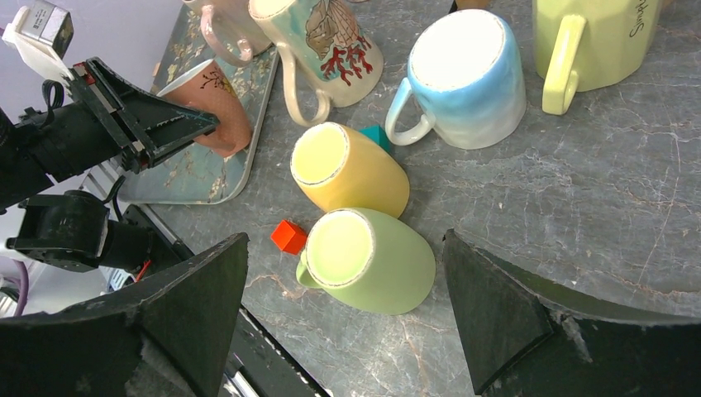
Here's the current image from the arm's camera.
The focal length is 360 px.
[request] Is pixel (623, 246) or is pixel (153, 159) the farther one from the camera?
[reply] pixel (153, 159)
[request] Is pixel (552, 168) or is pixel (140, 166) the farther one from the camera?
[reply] pixel (140, 166)
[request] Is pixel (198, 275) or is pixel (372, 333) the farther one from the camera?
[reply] pixel (372, 333)
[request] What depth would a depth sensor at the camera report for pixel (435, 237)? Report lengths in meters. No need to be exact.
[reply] approx. 0.32 m
